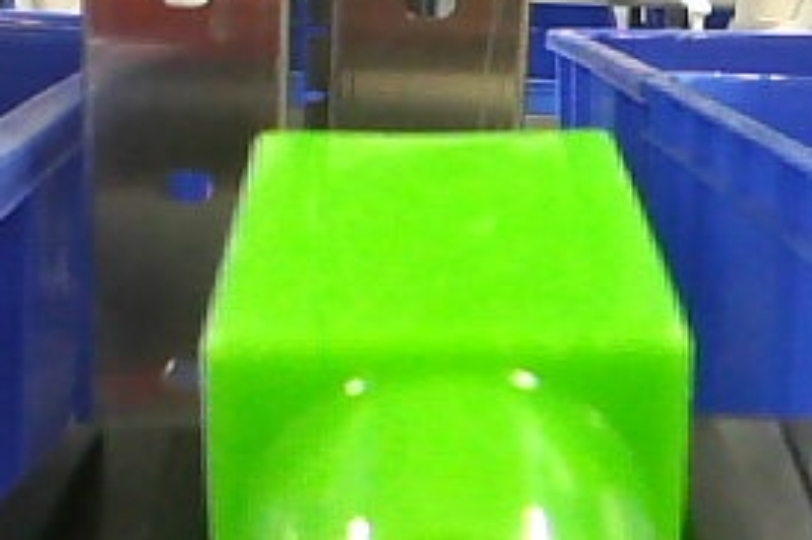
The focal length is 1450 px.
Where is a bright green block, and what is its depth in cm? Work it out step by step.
Pixel: (441, 349)
Opposite edges: (206, 505), (687, 501)
Span in the image = √((687 - 206)² + (505 - 501)²) = 481 px
Actual span ≈ 3.1 cm
Depth = focal length × actual span / span in the image = 1450 × 3.1 / 481 = 9.3 cm
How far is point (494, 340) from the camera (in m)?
0.092
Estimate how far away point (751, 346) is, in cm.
49.0
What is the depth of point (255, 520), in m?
0.089
